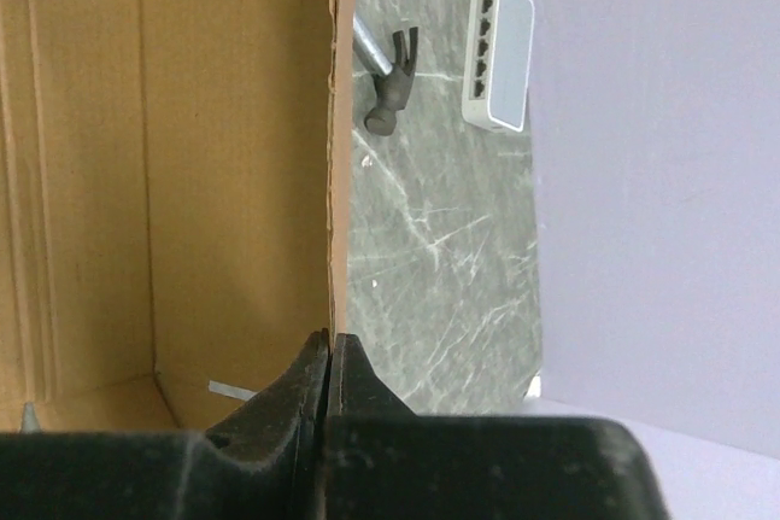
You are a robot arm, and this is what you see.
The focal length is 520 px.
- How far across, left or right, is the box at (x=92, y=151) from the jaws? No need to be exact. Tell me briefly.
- Best guess: 9 cm left.
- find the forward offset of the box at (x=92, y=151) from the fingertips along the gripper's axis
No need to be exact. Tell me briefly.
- 7 cm from the fingertips.
